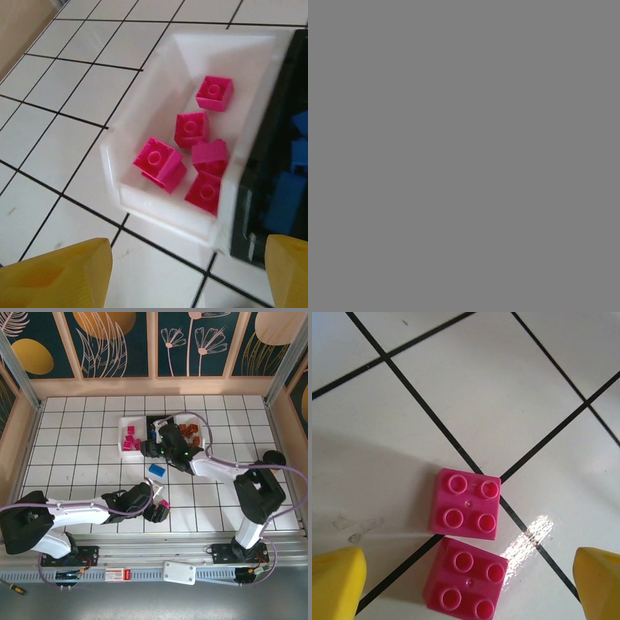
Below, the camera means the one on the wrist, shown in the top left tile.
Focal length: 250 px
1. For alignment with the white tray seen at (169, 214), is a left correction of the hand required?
Yes
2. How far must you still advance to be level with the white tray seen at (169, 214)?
About 97 millimetres
